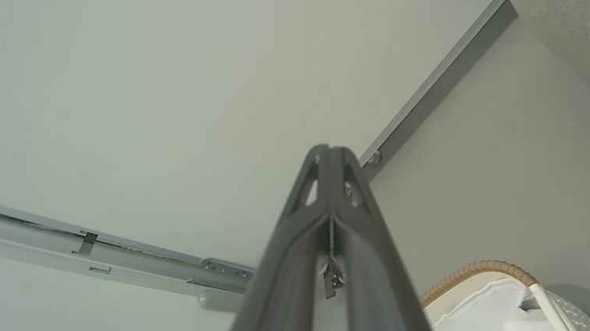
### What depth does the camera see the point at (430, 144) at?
29.4 inches

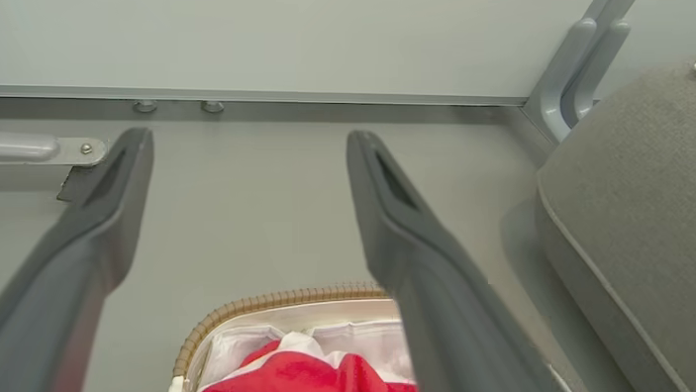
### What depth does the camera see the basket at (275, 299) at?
16.7 inches

